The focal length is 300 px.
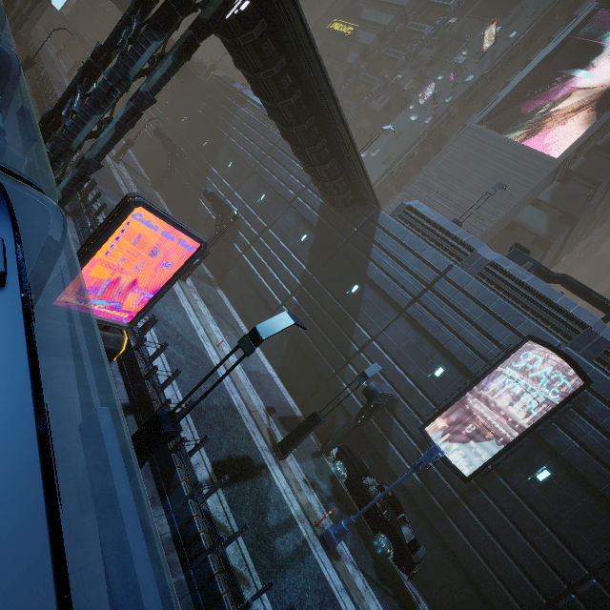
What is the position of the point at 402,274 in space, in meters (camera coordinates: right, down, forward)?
(5.60, -1.72, 17.47)

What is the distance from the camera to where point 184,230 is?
8125mm

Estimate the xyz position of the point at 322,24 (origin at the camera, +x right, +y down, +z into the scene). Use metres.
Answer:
(2.67, -42.48, 46.16)

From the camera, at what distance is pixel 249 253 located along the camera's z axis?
23.3m

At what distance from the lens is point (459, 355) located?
49.2ft

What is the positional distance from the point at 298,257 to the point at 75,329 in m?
15.2

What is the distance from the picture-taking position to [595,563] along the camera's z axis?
11.2 m

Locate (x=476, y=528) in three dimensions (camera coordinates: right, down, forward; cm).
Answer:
(719, 939, 1281)

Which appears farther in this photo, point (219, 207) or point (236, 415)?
point (219, 207)

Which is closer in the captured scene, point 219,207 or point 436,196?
point 219,207

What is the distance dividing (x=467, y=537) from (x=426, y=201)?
88.5 feet

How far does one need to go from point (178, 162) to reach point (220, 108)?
7.06 metres

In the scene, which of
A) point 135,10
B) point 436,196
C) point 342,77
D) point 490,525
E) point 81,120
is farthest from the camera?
point 342,77

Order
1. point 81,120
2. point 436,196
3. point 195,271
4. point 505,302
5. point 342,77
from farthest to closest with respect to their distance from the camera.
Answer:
point 342,77 → point 436,196 → point 195,271 → point 505,302 → point 81,120

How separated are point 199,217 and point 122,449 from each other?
24846mm

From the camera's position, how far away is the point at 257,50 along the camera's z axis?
11172mm

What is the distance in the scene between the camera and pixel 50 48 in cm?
5056

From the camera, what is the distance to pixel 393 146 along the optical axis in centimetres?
3572

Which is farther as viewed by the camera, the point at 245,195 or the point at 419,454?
the point at 245,195

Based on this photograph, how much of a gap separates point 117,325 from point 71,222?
8494 mm

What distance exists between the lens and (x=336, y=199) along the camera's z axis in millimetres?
19141

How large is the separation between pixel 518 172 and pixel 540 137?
28.6 m

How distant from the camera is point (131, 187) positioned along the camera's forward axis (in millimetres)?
25609
